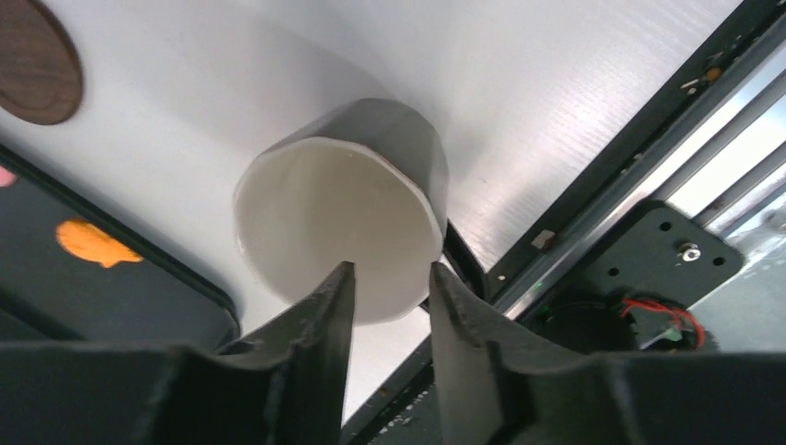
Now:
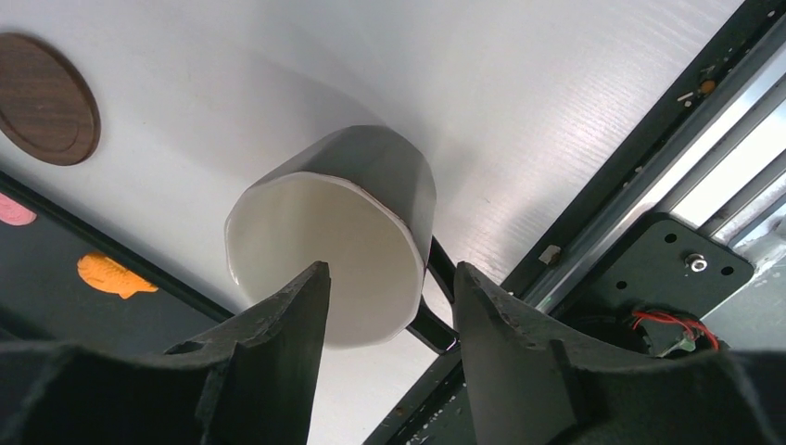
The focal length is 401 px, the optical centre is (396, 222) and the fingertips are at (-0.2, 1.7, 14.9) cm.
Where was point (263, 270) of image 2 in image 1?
[269, 241]
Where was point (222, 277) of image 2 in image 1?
[209, 248]
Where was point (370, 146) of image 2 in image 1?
[386, 115]
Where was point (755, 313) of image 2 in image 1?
[742, 305]
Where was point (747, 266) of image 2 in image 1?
[738, 257]
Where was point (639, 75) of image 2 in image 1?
[646, 57]
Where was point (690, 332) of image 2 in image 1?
[677, 321]
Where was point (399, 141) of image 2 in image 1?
[413, 112]
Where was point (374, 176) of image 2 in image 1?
[391, 145]
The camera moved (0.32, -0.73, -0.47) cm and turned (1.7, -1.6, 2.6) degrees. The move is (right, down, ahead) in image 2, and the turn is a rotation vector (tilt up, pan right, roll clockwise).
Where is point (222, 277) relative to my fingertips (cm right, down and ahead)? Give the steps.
Same point in image 1: (209, 248)
Lens distortion: small
Corrected for the turn = (209, 248) rotated by (-1.7, 1.6, -2.6) degrees = (224, 268)
Parallax in y = 268 − 277 = -9 px, too small to triangulate
Estimated depth ≈ 32.0 cm
Right of the camera = (x − centre x) × depth / focal length = (222 − 396) × 32.0 / 401 = -13.9 cm
Down from the camera = (y − centre y) × depth / focal length = (277 − 222) × 32.0 / 401 = 4.4 cm
From the fingertips = (right, down, depth) − fingertips = (-13.9, 4.4, 32.0) − (-0.2, 1.7, 14.9) = (-13.7, 2.7, 17.1) cm
Would closing now pinch that exact spot? no
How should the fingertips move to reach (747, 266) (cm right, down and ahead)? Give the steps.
Same point in image 1: (738, 257)
Lens distortion: small
Corrected for the turn = (738, 257) rotated by (-1.7, 1.6, -2.6) degrees = (760, 254)
Parallax in x = 760 − 747 = 13 px
Pixels from centre = 760 − 396 = 364 px
Depth = (focal length × move right − pixels from centre × move ahead) / parallax = (401 × 0.32 − 364 × (-0.47)) / 13 = (128.32 − (-171.08)) / 13 = 299.4 / 13 = 23.0 cm
Right of the camera ≈ 20.4 cm
Down from the camera ≈ 2.5 cm
From the fingertips = (right, down, depth) − fingertips = (20.4, 2.5, 23.0) − (-0.2, 1.7, 14.9) = (20.6, 0.8, 8.1) cm
Would closing now pinch that exact spot? no
